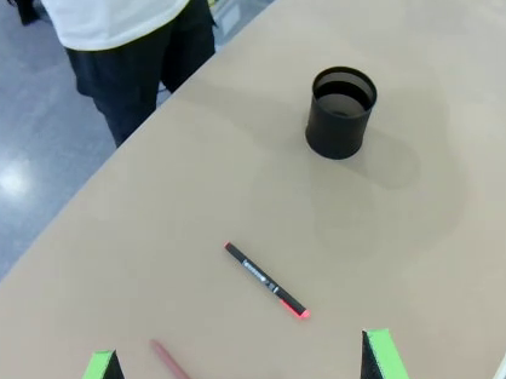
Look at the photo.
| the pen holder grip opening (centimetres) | 7 |
